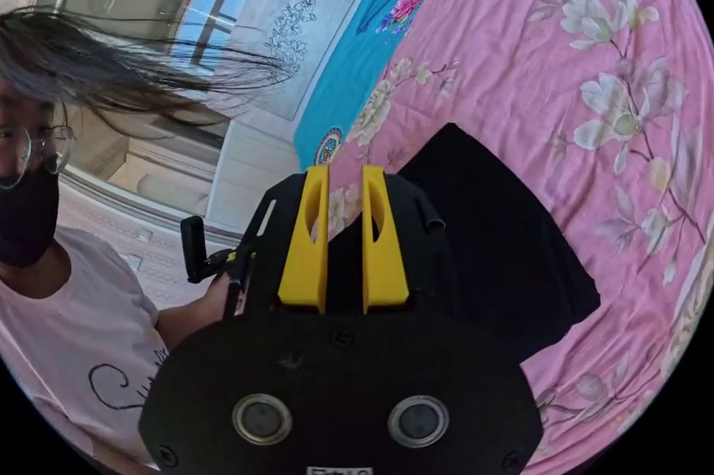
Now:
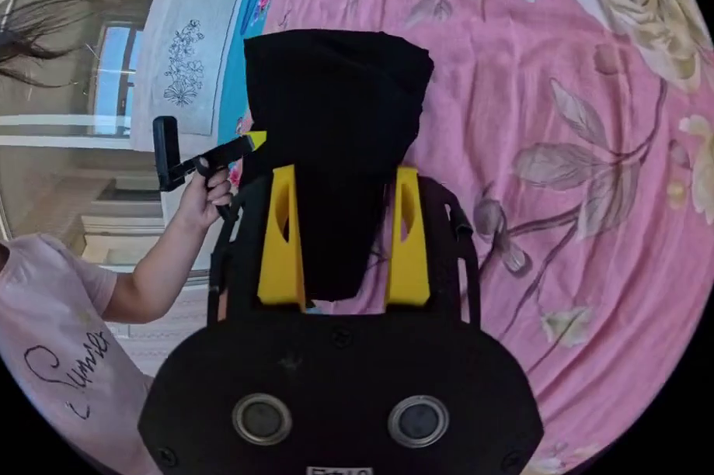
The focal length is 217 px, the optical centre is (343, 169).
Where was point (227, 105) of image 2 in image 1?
[321, 101]
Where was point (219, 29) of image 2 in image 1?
[334, 16]
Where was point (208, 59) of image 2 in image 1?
[314, 43]
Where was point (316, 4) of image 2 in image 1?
[506, 98]
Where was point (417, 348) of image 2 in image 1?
on the gripper
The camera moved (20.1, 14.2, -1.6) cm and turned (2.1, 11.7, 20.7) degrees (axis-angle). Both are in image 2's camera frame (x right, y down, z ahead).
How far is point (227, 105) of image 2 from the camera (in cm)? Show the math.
Match in image 1: (321, 101)
Lens distortion: too large to triangulate
Depth ≈ 109.1 cm
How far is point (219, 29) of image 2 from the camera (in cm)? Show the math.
Match in image 1: (334, 16)
Lens distortion: too large to triangulate
Depth ≈ 105.9 cm
